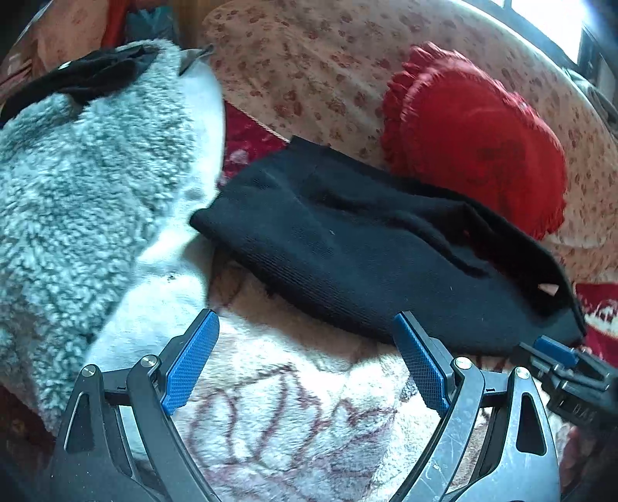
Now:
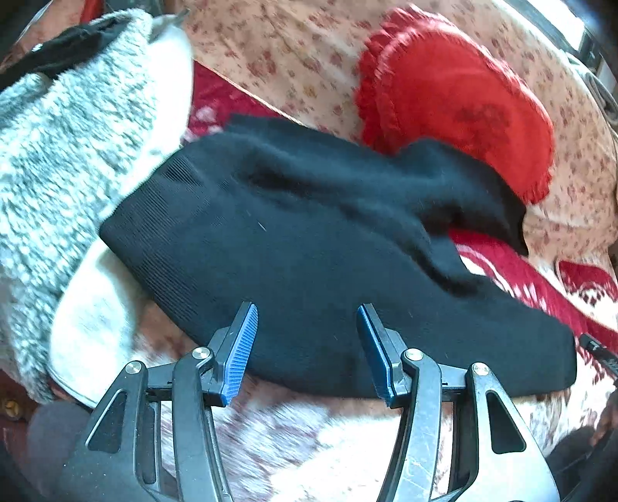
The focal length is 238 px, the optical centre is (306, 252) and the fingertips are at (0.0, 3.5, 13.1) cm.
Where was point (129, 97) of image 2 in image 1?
[165, 134]
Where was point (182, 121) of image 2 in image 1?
[217, 163]
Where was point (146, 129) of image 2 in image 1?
[183, 170]
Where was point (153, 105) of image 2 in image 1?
[189, 145]
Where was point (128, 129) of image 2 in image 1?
[163, 169]
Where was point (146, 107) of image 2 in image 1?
[182, 146]
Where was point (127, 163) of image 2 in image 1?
[164, 205]
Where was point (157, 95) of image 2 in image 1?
[193, 134]
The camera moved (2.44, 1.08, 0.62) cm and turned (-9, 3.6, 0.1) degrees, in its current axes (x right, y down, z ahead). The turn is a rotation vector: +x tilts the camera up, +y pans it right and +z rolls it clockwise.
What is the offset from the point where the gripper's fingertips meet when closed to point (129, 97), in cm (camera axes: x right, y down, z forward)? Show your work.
Match in image 1: (165, 134)
Lens distortion: too large to triangulate
Depth: about 15.0 cm
Right of the camera: about -17.7 cm
Down from the camera: about -15.7 cm
From the fingertips = (right, down, depth) - fingertips = (-17.7, -15.7, 15.0) - (0.0, 3.5, 13.1) = (-17.7, -19.2, 1.9) cm
Between the fingers? no
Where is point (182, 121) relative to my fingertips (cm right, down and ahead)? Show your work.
Match in image 1: (217, 163)
Lens distortion: too large to triangulate
Depth: about 21.1 cm
Right of the camera: about -13.8 cm
Down from the camera: about -14.7 cm
From the fingertips = (right, down, depth) - fingertips = (-13.8, -14.7, 21.1) - (0.0, 3.5, 13.1) = (-13.8, -18.2, 8.0) cm
Between the fingers? no
